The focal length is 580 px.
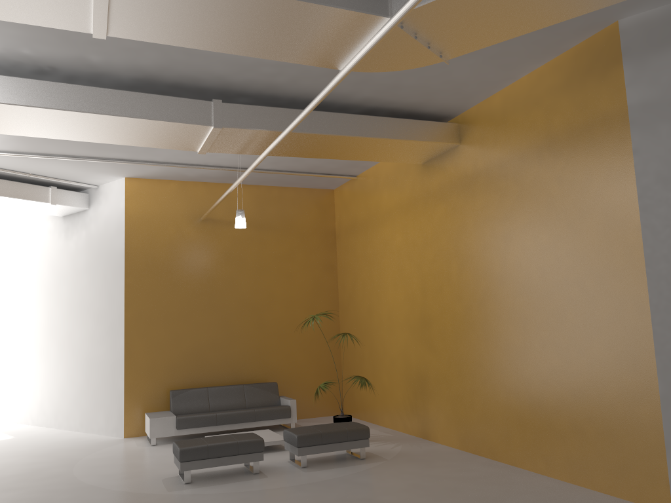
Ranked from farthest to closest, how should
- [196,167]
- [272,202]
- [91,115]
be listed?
[272,202]
[196,167]
[91,115]

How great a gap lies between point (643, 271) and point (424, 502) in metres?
2.97

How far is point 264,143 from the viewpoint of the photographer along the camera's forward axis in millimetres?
7299

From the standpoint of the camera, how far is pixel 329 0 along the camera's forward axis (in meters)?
4.37

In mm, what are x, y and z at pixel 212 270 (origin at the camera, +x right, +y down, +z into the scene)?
(-2266, 357, 10718)

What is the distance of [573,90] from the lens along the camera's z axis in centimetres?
605

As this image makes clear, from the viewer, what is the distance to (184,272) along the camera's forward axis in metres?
10.5

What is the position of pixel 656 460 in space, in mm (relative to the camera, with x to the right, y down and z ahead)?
(2829, 1843, 5115)

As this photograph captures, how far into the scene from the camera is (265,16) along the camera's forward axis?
176 inches

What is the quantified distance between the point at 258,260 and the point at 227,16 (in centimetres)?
696

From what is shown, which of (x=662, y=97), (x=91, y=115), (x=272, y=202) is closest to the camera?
(x=662, y=97)

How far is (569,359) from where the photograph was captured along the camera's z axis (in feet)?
19.9

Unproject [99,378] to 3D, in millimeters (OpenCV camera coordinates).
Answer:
(-4202, 2255, 10336)

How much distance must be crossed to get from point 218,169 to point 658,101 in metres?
6.75

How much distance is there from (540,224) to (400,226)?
315 centimetres

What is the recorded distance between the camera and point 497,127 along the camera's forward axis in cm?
716

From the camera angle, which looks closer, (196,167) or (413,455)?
(413,455)

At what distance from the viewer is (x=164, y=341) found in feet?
33.5

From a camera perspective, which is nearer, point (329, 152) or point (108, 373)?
point (329, 152)

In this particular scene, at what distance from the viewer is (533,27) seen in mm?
4830

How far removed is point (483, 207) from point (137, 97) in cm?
432

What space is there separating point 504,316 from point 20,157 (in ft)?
24.6

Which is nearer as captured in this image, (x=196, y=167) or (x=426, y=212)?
(x=426, y=212)
